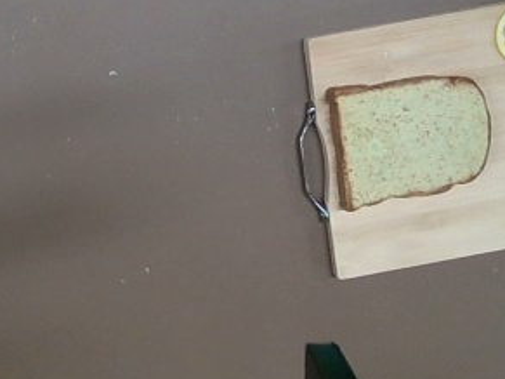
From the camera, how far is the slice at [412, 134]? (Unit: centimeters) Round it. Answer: 63 centimeters.
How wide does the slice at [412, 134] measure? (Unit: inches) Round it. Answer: 6 inches.
